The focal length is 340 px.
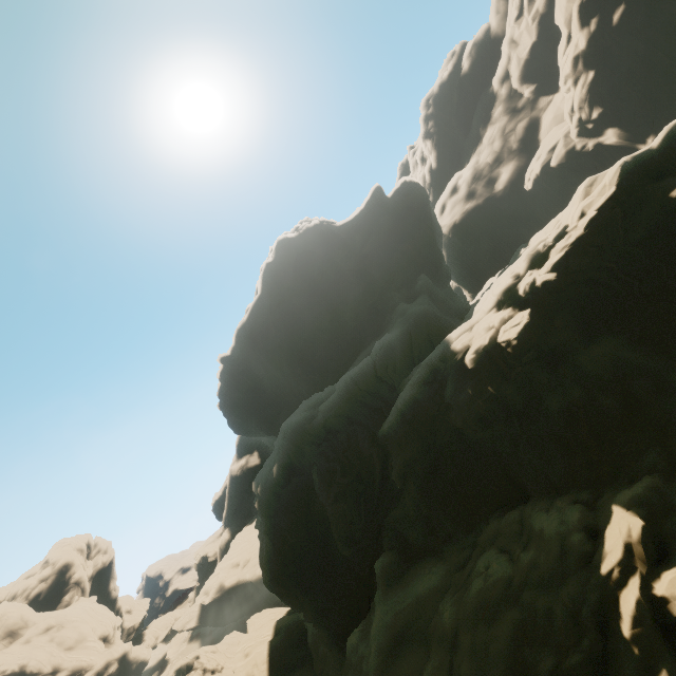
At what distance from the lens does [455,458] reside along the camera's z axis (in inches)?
880

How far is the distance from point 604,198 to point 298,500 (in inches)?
1171

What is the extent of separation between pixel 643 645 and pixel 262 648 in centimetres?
4147

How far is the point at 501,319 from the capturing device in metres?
21.0

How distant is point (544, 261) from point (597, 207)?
3581 mm

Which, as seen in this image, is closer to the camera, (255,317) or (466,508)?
(466,508)

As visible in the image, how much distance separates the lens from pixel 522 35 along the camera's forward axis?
64875mm

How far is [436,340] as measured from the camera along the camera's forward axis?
36.2 metres

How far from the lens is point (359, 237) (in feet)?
160

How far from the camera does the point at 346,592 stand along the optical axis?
94.6ft

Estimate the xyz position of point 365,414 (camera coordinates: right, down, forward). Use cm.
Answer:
(240, 657, 2902)

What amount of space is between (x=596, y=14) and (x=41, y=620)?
152 metres

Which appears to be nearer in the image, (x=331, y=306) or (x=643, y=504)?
(x=643, y=504)

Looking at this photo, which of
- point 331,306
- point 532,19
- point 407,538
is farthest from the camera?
point 532,19

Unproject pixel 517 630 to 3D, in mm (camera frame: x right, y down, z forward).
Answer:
(7676, 12522, 14492)

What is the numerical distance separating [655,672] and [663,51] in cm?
6564

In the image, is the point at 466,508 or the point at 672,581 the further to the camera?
the point at 466,508

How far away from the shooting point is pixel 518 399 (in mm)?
18281

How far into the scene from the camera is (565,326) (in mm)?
19922

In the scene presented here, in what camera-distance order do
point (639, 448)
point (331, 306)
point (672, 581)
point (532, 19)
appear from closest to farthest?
point (672, 581)
point (639, 448)
point (331, 306)
point (532, 19)

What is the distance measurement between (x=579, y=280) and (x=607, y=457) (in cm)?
941

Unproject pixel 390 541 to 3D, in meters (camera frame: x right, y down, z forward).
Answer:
(3.94, 15.32, 25.47)

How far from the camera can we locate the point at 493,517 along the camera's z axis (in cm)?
2025
